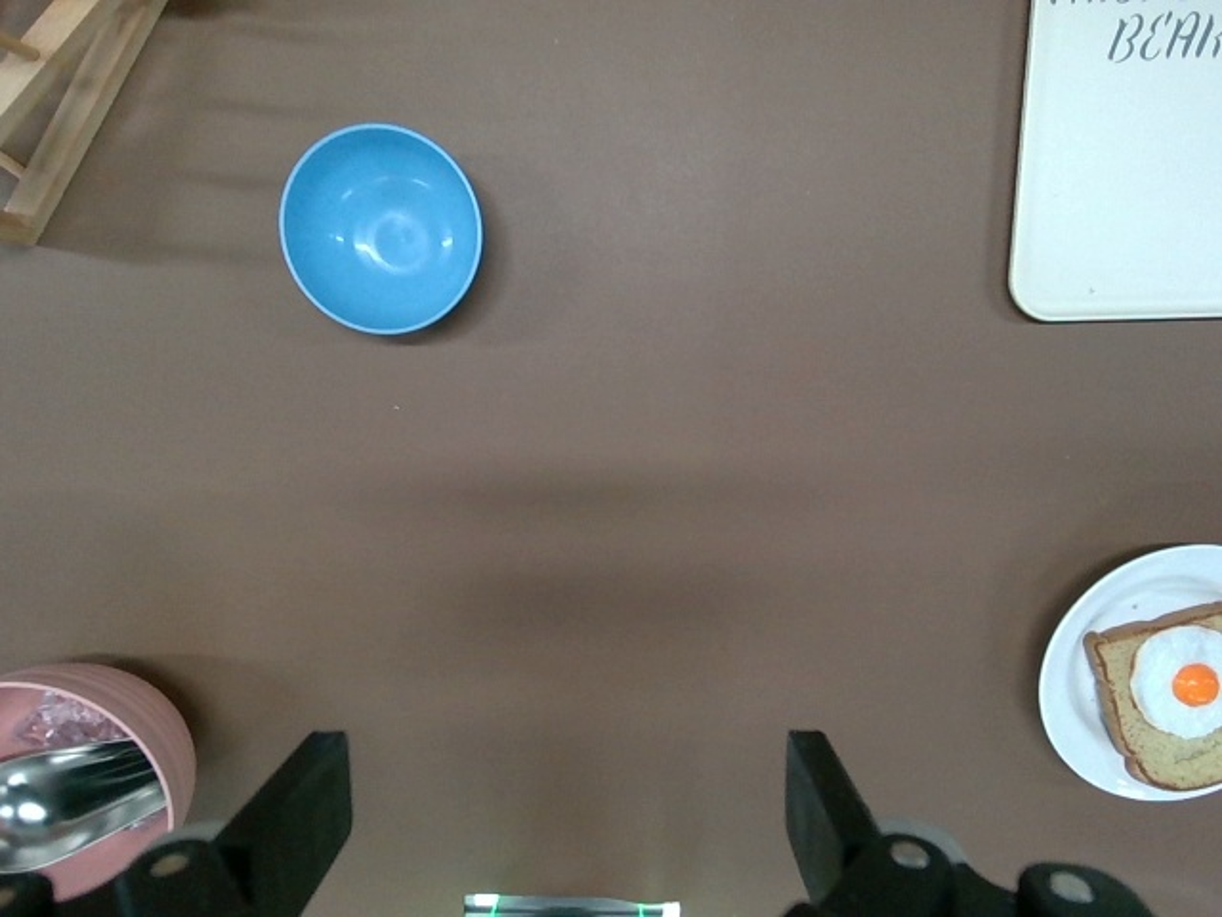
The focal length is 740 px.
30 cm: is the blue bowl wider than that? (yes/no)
No.
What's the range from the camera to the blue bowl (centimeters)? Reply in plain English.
The image puts the blue bowl at a depth of 53.3 cm.
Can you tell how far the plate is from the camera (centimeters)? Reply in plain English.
The plate appears at a camera distance of 60.4 cm.
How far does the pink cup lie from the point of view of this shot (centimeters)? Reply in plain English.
The range from the camera to the pink cup is 56.1 cm.
